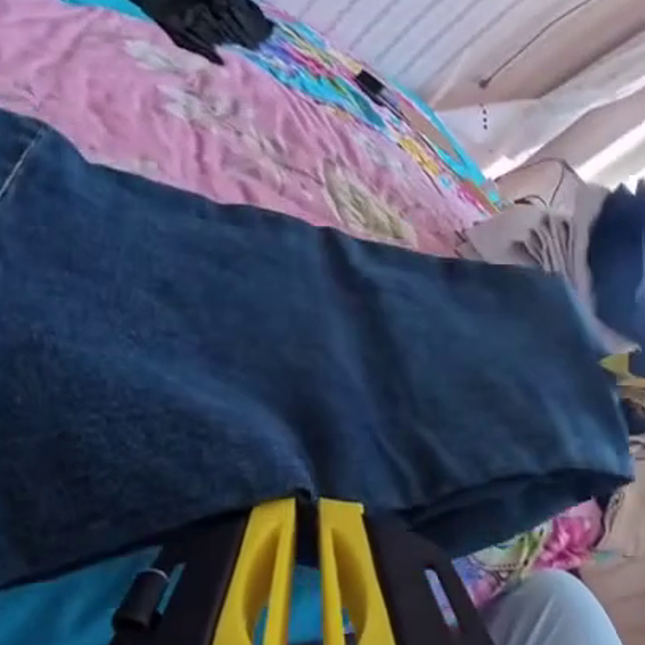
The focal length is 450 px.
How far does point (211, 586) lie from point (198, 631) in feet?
0.037

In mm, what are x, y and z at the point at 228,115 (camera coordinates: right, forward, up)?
(-117, 578, 278)

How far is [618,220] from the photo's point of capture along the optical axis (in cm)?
60.4

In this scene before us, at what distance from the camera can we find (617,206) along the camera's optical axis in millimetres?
611

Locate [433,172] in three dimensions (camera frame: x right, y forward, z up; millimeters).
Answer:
(277, 1157, 397)

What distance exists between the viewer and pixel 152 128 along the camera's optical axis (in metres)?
0.435

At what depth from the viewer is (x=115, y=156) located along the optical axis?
0.357 meters

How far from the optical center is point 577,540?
1.829 feet

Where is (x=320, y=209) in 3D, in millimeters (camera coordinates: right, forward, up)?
(-2, 566, 140)

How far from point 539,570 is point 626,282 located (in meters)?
0.420

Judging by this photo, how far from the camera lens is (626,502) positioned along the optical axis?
0.619m

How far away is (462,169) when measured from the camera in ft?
5.032

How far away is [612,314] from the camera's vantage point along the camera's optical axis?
1.923ft

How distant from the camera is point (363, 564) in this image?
85 millimetres
